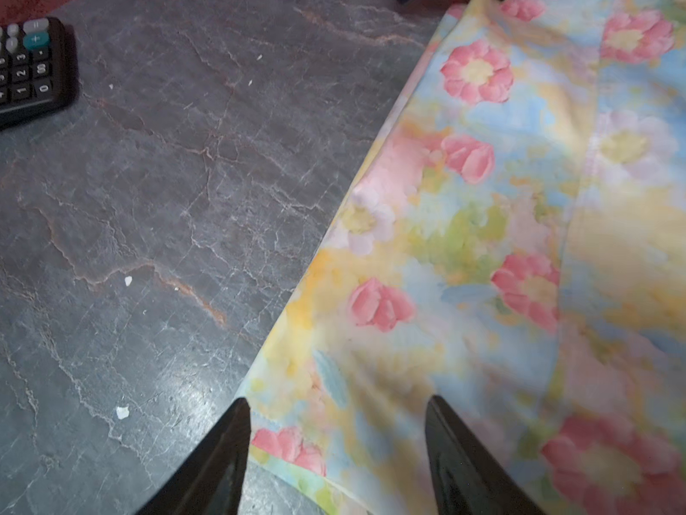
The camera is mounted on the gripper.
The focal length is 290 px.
Someone sharing the camera's viewpoint is told to glance toward the calculator at x=0, y=72. With 12 o'clock straight ahead, should they glance nearer 9 o'clock or 3 o'clock?

9 o'clock

Would moving the gripper right in the camera's view bring it closer to the calculator at x=0, y=72?

no

To slide the cloth at x=528, y=272 toward the centre of the photo, which side of it should you push on, right or left?

right

